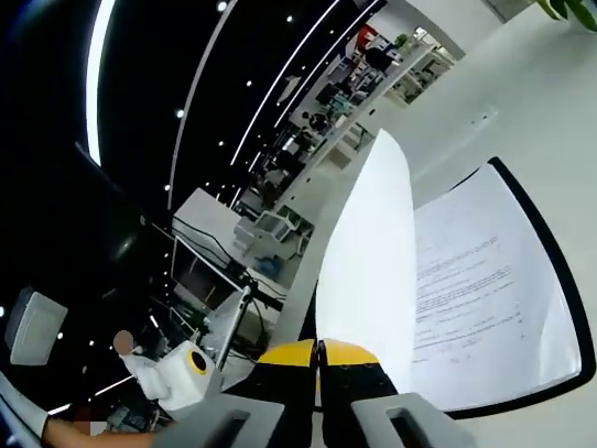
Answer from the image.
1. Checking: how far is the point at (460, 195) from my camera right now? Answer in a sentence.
The point at (460, 195) has a depth from the camera of 27.7 cm.
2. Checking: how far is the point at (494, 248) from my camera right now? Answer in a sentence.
The point at (494, 248) has a depth from the camera of 18.1 cm.
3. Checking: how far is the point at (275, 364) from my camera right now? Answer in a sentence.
The point at (275, 364) has a depth from the camera of 8.2 cm.
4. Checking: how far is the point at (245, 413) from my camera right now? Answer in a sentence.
The point at (245, 413) has a depth from the camera of 5.0 cm.
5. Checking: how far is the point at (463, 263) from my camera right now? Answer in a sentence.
The point at (463, 263) has a depth from the camera of 21.1 cm.
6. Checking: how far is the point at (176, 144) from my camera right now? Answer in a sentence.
The point at (176, 144) has a depth from the camera of 307.8 cm.
